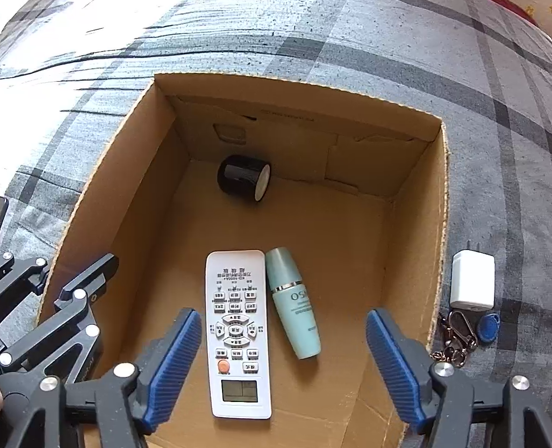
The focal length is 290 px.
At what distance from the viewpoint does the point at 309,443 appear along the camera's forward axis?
0.596 ft

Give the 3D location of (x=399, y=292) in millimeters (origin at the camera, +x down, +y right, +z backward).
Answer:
(46, 84, -179)

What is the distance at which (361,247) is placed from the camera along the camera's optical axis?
0.795ft

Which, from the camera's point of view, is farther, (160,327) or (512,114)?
(512,114)

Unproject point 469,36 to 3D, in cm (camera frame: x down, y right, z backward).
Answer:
(-37.2, 36.8, -37.1)

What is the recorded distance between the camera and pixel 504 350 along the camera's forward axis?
192 millimetres

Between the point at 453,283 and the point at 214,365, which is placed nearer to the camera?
the point at 214,365

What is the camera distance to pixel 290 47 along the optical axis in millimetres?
348

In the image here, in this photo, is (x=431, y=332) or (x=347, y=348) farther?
(x=347, y=348)

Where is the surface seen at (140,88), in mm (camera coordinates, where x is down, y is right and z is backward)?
(-194, -194, -344)

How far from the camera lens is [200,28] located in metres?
0.393

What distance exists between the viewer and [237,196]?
26.6 centimetres

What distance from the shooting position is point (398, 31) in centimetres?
36.8

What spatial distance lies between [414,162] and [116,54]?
0.508 m

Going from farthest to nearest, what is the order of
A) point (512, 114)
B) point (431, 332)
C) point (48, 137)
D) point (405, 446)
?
point (48, 137) → point (512, 114) → point (405, 446) → point (431, 332)

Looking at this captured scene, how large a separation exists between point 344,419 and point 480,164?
12.04 inches

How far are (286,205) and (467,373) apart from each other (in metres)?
0.236

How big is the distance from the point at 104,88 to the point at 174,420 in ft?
1.482

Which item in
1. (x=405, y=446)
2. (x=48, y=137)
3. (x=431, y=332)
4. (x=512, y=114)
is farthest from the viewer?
(x=48, y=137)

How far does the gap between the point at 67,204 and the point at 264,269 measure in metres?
0.257

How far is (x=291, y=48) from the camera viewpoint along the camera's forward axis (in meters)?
0.347

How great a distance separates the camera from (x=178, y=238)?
255 millimetres

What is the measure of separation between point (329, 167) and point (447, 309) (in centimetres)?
16.7
